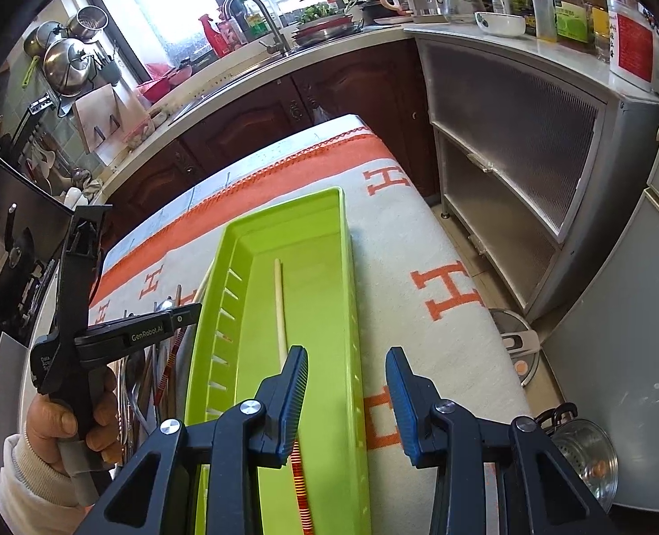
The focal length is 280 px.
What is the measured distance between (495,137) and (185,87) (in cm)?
127.0

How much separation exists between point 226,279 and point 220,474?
0.196 metres

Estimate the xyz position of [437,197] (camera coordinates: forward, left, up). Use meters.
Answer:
(1.050, -0.440, 0.296)

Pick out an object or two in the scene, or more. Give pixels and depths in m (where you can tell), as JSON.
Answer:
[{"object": "blanket", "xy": [422, 233], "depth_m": 0.226}, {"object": "tray", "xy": [355, 340]}]

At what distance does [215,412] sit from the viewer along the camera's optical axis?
0.166 m

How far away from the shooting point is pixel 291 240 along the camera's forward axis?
261mm

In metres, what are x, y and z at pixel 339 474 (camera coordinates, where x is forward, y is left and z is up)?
(0.136, -0.004, -0.129)

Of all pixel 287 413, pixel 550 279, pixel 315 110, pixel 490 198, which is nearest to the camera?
pixel 287 413

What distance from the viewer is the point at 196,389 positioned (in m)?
0.162

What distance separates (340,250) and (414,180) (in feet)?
2.832

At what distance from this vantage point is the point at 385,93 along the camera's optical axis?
0.710m

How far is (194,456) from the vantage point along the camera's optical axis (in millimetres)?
61

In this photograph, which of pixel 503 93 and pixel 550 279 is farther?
pixel 550 279

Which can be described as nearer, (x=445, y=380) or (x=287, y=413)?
(x=287, y=413)

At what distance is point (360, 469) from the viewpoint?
11.4 cm

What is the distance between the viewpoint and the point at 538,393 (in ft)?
1.770

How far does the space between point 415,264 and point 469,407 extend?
11.7 centimetres

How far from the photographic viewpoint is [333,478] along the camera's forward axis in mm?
135
